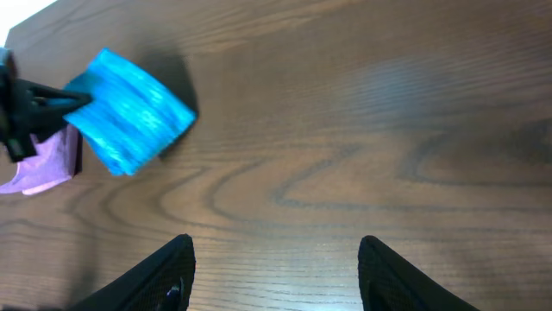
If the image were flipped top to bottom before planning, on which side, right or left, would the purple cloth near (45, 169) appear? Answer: Left
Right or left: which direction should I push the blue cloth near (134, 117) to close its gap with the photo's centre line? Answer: Right
